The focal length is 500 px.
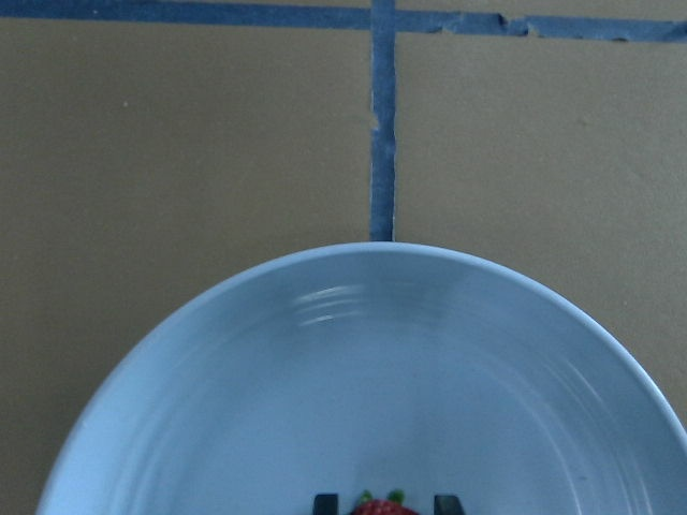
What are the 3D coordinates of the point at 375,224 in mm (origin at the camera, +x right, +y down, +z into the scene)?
(13, -12, 200)

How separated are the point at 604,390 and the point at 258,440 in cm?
13.1

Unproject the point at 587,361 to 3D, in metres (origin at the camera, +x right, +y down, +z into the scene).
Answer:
(0.091, 0.039, 0.185)

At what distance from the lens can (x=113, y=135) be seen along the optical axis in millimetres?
204

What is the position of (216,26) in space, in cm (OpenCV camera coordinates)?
(-5.4, -9.7, 20.9)

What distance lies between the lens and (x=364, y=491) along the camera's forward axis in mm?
185

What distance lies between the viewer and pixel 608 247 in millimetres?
201

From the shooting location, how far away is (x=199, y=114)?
206 millimetres

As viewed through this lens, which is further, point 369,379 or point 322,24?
point 322,24

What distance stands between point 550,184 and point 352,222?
8.3 cm

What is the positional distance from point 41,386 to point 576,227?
0.222 metres

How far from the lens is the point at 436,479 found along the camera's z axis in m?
0.186

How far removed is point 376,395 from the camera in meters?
0.190

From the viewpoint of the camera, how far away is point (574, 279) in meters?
0.198

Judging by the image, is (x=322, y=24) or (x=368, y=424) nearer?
(x=368, y=424)

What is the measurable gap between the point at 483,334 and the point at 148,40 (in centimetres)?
18.3

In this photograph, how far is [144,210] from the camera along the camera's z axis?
0.655 ft

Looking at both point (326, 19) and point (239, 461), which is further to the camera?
point (326, 19)

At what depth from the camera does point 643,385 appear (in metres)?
0.181

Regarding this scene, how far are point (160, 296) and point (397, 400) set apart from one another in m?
0.101

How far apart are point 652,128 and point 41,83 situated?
0.258m
